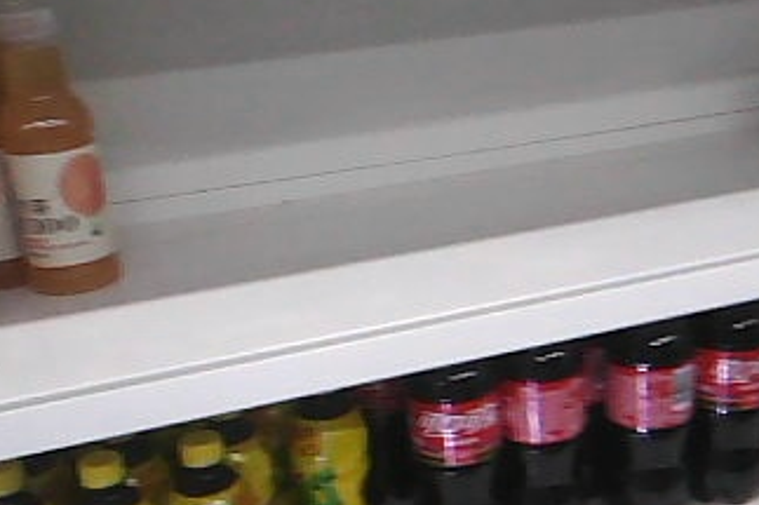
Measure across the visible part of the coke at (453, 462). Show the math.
Actual size ≈ 6.5 cm
Edges: (417, 462), (494, 462)
Apparent size = 494 - 417 = 77 px
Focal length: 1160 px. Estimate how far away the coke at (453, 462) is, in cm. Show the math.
Depth = focal length × actual size / apparent size = 1160 × 6.5 / 77 = 97.9 cm
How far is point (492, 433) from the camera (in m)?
0.974
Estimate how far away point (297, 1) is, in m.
0.982
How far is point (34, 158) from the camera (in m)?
0.807
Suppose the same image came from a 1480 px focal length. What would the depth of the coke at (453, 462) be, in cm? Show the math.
Depth = focal length × actual size / apparent size = 1480 × 6.5 / 77 = 124.9 cm
